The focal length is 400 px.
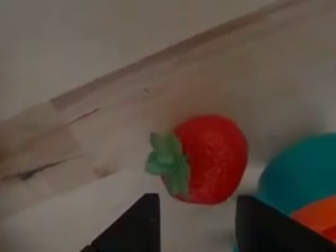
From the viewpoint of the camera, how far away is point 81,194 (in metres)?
0.198

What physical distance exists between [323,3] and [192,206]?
11.4cm

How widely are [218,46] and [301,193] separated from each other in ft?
0.229

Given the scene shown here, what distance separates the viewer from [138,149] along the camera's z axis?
19.0 cm

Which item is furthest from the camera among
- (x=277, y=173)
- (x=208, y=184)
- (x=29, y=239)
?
(x=29, y=239)

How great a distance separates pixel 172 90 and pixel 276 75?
0.153 feet

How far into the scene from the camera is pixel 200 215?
8.36 inches

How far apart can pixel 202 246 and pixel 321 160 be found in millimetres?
87

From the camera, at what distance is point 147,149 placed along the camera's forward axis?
19.1cm

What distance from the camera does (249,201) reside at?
0.325ft

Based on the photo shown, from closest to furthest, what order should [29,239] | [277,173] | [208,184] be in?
[208,184]
[277,173]
[29,239]

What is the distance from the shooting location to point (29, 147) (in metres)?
0.184

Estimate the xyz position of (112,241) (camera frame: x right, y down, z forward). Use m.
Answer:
(-0.011, 0.022, 0.074)

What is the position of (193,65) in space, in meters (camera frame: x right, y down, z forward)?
(0.011, -0.026, 0.174)

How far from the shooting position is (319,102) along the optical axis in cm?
18.9

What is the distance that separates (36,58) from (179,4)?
0.063 metres

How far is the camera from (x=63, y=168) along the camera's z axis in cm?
19.0

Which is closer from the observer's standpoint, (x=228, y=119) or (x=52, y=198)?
(x=228, y=119)

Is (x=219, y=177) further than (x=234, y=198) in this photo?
No

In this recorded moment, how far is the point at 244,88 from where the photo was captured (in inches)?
7.14

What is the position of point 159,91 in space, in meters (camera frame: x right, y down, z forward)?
(-0.004, -0.015, 0.178)

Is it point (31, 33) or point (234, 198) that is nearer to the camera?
point (31, 33)

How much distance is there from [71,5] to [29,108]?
49 millimetres
